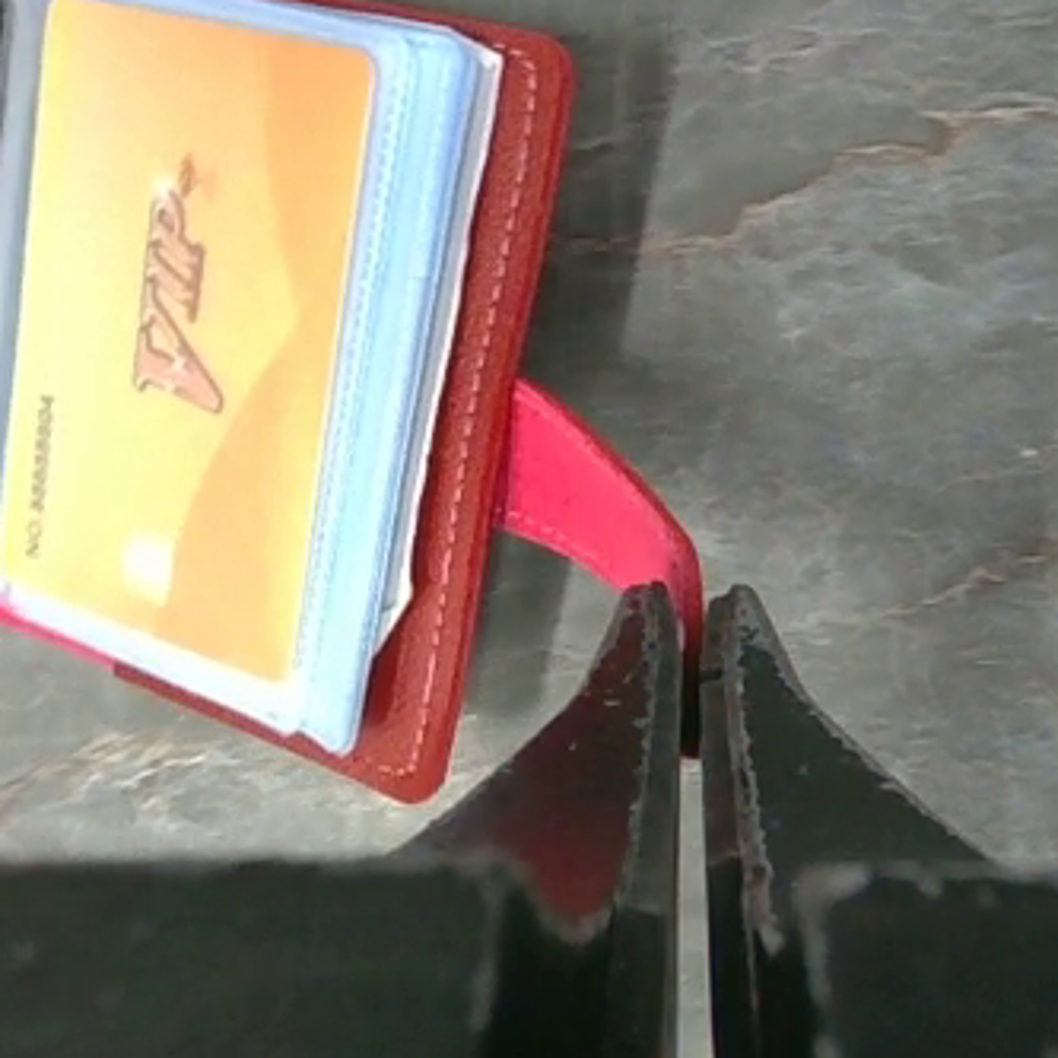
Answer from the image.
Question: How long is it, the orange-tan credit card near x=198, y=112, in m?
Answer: About 0.084 metres.

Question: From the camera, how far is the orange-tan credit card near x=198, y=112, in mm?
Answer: About 178 millimetres.

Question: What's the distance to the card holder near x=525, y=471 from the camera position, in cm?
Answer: About 17.9 centimetres.

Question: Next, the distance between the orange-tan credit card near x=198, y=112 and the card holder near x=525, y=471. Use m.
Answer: About 0.063 metres.

